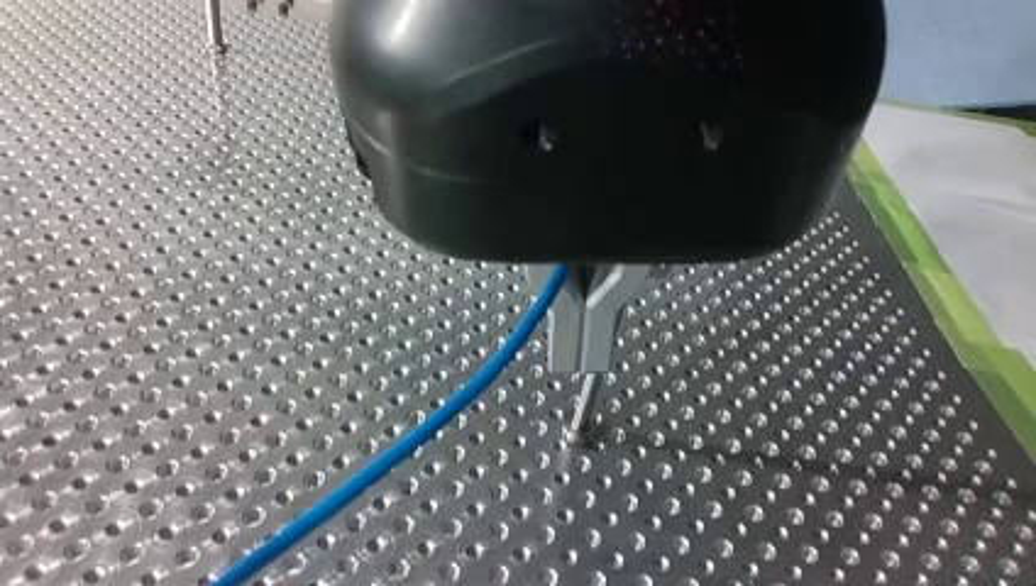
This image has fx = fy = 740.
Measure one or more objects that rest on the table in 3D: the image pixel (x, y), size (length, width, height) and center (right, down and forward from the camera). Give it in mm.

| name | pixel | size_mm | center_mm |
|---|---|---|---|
| silver metal post | [592, 382] | [10, 6, 40] | [30, 56, 349] |

